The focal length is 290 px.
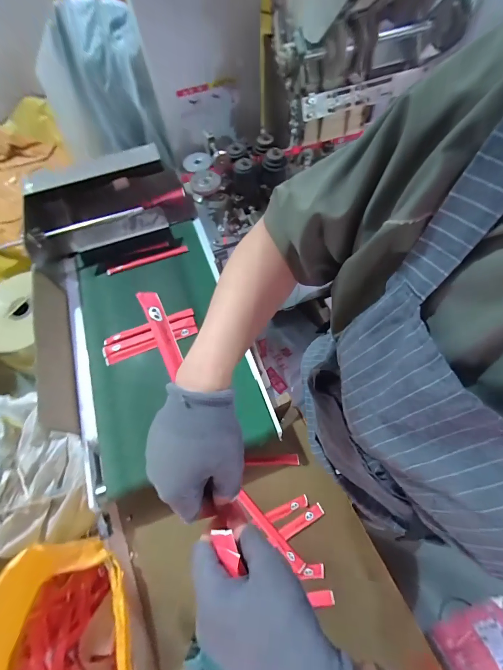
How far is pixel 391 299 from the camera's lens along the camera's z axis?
0.217 m

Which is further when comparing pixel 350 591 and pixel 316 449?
pixel 350 591

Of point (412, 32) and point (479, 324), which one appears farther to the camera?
point (412, 32)

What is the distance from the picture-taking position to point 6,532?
2.410 feet

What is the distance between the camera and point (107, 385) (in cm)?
69.1

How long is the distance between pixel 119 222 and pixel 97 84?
1.321ft

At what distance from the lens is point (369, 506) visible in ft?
1.479

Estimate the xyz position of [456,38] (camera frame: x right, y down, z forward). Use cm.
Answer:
(49.6, -71.9, 71.4)

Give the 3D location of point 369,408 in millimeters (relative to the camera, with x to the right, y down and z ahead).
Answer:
(103, 64, 257)

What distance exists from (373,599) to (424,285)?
73.6 cm

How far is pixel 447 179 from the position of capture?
16.6 cm

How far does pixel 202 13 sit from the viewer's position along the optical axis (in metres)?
0.670

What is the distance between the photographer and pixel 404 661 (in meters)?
0.560

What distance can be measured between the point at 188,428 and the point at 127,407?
1.695 ft

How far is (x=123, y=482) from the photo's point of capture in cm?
60.2

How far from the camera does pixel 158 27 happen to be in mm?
777

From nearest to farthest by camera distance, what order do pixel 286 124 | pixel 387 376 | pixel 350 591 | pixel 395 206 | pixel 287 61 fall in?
1. pixel 395 206
2. pixel 387 376
3. pixel 350 591
4. pixel 287 61
5. pixel 286 124

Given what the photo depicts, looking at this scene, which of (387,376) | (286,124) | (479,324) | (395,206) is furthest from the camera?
(286,124)

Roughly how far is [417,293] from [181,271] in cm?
76.3

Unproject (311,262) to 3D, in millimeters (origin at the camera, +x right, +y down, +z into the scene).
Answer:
(57, -70, 281)

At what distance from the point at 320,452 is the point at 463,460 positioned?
1.032 feet

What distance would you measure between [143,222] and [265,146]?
42.6cm

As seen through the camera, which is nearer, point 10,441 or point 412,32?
point 412,32
